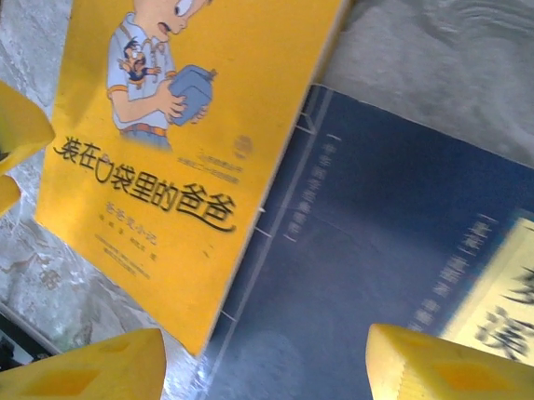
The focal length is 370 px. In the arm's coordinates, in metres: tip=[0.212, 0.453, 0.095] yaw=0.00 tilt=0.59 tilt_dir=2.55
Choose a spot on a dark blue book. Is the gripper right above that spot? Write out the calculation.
Dark blue book: pixel (373, 263)
Where the gripper would land: (346, 269)
Offset right in the picture ≈ 0.011 m
Offset up in the picture ≈ 0.004 m
Picture right, in the arm's axes = (cos(yaw), sin(yaw)) = (cos(0.00), sin(0.00)) = (1.000, 0.000)
Picture up, in the arm's axes = (-sin(yaw), cos(yaw)) = (0.000, 1.000)
Move = offset right * picture right + offset up * picture up = 0.011 * (1.000, 0.000) + 0.004 * (0.000, 1.000) = (0.011, 0.004) m
Goal = tip + move = (0.212, 0.453) + (0.011, 0.004) = (0.223, 0.457) m
Distance to move = sqrt(0.011^2 + 0.004^2) = 0.012 m
Lined up (within 0.02 m)? 0.012 < 0.02, so yes
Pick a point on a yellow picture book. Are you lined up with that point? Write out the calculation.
Yellow picture book: pixel (187, 105)
Where the gripper would land: (346, 269)
Offset right in the picture ≈ -0.070 m
Offset up in the picture ≈ 0.073 m
Picture right, in the arm's axes = (cos(yaw), sin(yaw)) = (cos(0.00), sin(0.00)) = (1.000, 0.000)
Picture up, in the arm's axes = (-sin(yaw), cos(yaw)) = (0.000, 1.000)
Move = offset right * picture right + offset up * picture up = -0.070 * (1.000, 0.000) + 0.073 * (0.000, 1.000) = (-0.070, 0.073) m
Goal = tip + move = (0.212, 0.453) + (-0.070, 0.073) = (0.142, 0.526) m
Distance to move = sqrt((-0.070)^2 + 0.073^2) = 0.101 m
Lined up (within 0.02 m)? 0.101 >= 0.02, so no
